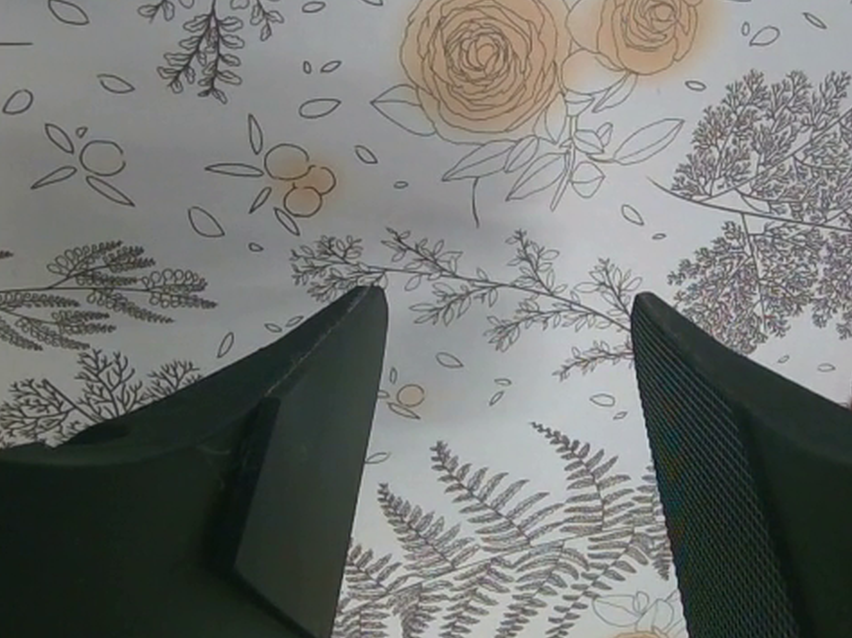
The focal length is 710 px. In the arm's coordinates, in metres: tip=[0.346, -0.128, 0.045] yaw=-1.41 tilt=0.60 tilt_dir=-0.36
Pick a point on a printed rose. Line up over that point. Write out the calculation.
Printed rose: at (489, 42)
Going straight down, the gripper lands at: (463, 248)
Error right in the picture ~ 0.007 m
Error up in the picture ~ 0.051 m
Picture right, in the arm's axes = (cos(yaw), sin(yaw)) = (cos(-1.41), sin(-1.41)) = (0.160, -0.987)
Picture up, in the arm's axes = (-sin(yaw), cos(yaw)) = (0.987, 0.160)
Move = error right * picture right + error up * picture up = 0.007 * (0.160, -0.987) + 0.051 * (0.987, 0.160) = (0.051, 0.001) m
New position = tip + move = (0.346, -0.128) + (0.051, 0.001) = (0.397, -0.127) m
Length of the move = sqrt(0.051**2 + 0.001**2) = 0.051 m
Already lined up (within 0.02 m)? 0.051 >= 0.02, so no
